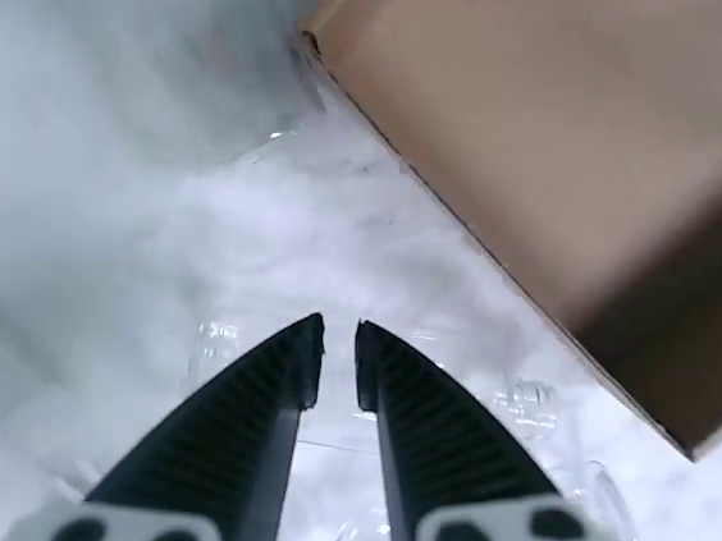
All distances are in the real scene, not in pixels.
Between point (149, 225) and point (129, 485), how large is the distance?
12.0 cm

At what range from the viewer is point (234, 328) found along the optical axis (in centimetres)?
19.7

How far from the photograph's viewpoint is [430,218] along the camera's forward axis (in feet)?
0.622

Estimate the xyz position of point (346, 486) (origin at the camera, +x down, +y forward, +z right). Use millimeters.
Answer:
(78, 208, -5)

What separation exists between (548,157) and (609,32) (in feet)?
0.134

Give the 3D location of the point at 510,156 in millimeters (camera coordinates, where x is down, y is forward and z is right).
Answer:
(-36, 184, 48)

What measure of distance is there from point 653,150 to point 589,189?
23mm

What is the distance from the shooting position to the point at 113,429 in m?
0.203

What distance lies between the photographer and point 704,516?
21.4cm

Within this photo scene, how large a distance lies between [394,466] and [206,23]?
0.147 metres

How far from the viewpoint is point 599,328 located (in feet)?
0.639

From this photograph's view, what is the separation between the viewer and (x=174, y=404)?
202 millimetres

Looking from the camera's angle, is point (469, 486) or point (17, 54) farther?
point (17, 54)

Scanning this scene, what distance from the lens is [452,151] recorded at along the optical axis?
18.4 centimetres

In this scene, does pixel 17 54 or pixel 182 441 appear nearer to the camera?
pixel 182 441

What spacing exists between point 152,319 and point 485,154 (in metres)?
0.123

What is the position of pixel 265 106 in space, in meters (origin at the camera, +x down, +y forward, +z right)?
(-0.052, 0.184, -0.030)

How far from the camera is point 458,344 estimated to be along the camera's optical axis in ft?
0.651

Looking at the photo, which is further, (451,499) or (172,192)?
(172,192)

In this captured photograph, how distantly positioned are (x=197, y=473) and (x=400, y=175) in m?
0.124

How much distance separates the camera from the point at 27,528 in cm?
7.4
